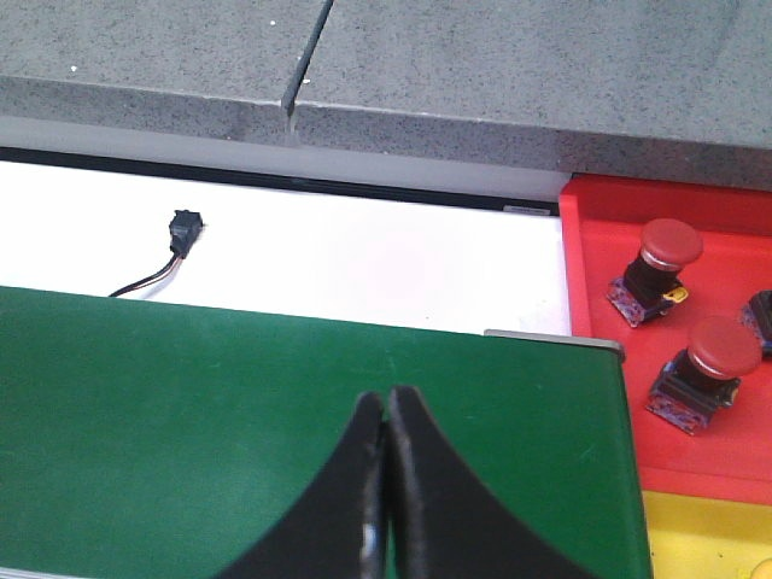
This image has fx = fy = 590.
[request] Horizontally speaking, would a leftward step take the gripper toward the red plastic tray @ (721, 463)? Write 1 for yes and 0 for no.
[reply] 0
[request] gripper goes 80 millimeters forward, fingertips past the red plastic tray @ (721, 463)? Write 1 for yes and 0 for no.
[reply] 0
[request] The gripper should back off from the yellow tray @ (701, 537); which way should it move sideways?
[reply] left
